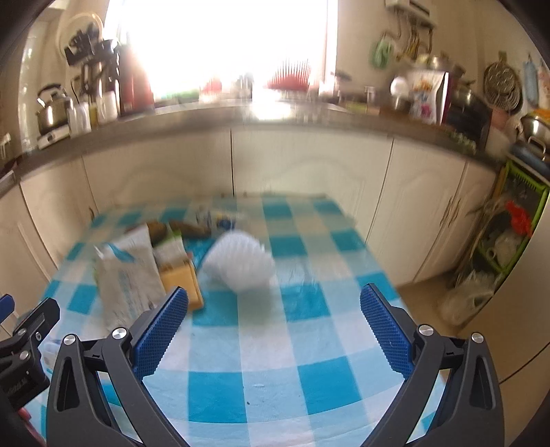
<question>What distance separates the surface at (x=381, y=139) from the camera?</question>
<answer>about 44.8 centimeters</answer>
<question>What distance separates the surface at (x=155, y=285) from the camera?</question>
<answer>about 21.6 centimeters</answer>
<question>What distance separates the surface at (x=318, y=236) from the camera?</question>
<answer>about 36.9 centimeters</answer>
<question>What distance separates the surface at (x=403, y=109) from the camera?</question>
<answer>about 51.3 centimeters</answer>
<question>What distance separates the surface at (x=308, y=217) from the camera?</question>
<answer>about 42.0 centimeters</answer>
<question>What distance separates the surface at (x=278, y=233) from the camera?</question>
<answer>about 37.2 centimeters</answer>
